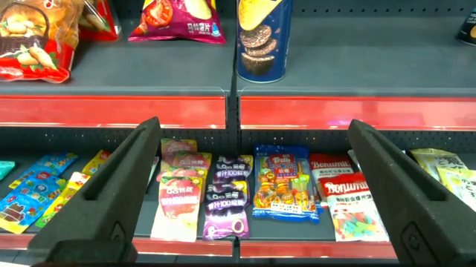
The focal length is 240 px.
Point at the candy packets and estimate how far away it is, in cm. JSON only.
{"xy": [282, 182], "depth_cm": 65.1}
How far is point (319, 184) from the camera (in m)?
0.651
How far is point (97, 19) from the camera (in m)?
0.423
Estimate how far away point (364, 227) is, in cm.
58.8
